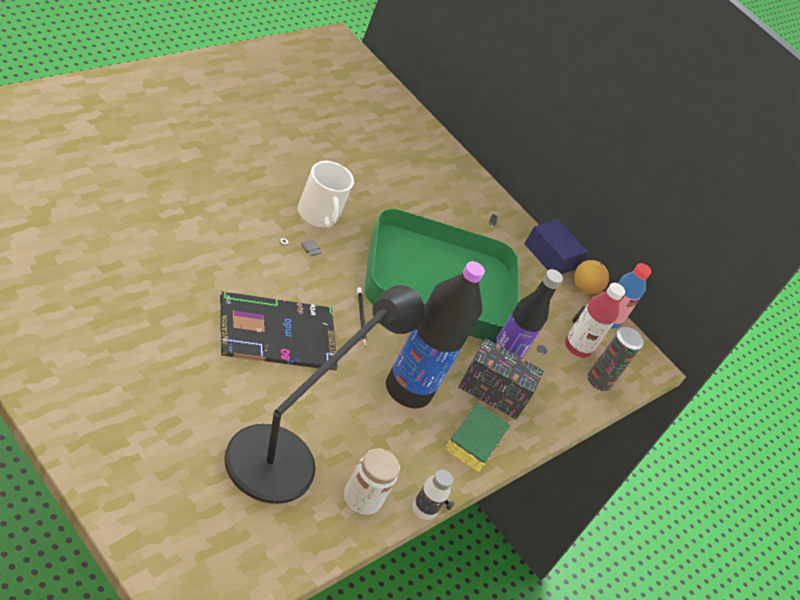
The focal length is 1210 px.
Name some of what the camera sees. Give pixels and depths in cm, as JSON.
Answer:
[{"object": "box", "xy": [555, 247], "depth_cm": 243.5}]

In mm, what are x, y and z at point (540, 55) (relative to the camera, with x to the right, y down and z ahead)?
(298, -519, 2557)

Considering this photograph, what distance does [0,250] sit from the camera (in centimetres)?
201.1

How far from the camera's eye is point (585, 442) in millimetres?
2792

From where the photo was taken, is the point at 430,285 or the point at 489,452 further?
the point at 430,285

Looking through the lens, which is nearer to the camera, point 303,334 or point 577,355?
point 303,334

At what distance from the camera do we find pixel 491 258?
2423 mm

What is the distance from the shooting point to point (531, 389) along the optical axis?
6.879 ft

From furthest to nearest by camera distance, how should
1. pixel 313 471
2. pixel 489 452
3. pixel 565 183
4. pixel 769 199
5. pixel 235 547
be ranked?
pixel 565 183, pixel 769 199, pixel 489 452, pixel 313 471, pixel 235 547

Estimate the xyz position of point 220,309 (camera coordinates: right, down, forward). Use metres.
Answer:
(-0.311, 0.016, 2.087)

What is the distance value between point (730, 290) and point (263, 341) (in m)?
0.95

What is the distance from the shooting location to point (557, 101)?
8.398 feet

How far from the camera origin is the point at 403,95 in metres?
2.71

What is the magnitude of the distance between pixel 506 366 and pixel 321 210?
0.47m

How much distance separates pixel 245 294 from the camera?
213.2 centimetres

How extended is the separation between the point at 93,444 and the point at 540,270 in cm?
102.1

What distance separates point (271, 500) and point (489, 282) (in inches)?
28.77

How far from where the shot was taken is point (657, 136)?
240.0 cm
